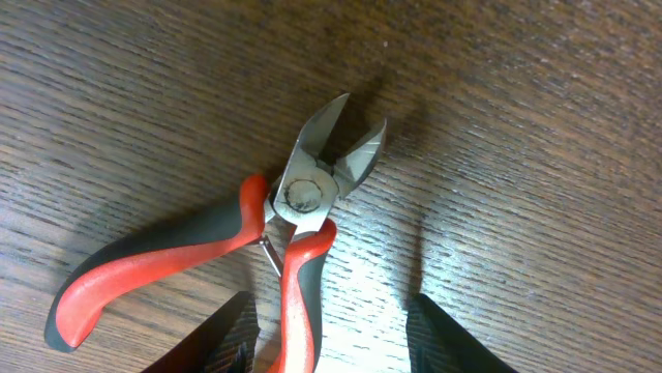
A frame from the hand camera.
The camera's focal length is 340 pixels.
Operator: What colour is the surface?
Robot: Dark brown
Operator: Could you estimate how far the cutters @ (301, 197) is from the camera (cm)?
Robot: 7.4 centimetres
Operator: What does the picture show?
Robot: A pair of open cutters with red and black handles lies on a dark brown wooden surface, with black gripper fingertips at the bottom edge.
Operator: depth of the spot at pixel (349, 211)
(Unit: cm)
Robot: 8.6 centimetres
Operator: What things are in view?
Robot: A pair of cutters, a wooden surface and two black gripper fingertips.
